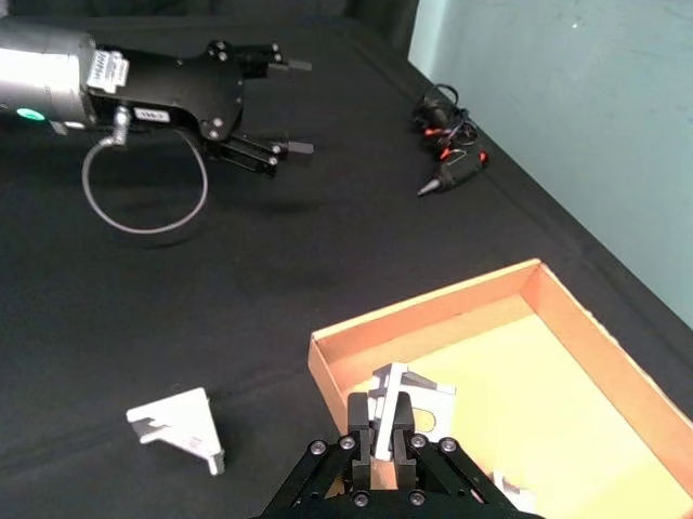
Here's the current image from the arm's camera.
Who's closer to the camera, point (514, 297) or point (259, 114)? point (514, 297)
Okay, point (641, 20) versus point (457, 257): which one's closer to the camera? point (457, 257)
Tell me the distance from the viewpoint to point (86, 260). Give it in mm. about 324 mm
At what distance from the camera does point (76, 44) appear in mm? about 254 mm
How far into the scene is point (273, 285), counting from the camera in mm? about 336 mm
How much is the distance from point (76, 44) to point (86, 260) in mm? about 152 mm
